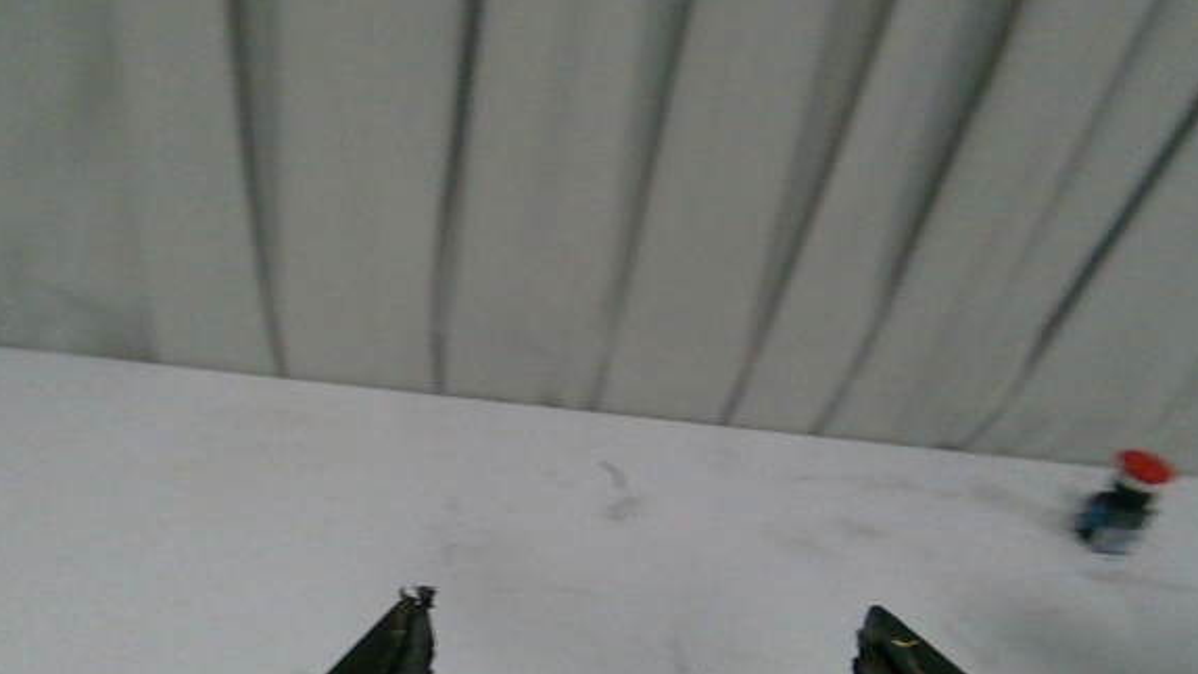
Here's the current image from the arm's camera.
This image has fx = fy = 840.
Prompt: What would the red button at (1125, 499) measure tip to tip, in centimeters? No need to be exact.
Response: Around 8 cm long.

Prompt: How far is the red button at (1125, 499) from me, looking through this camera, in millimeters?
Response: Depth: 607 mm.

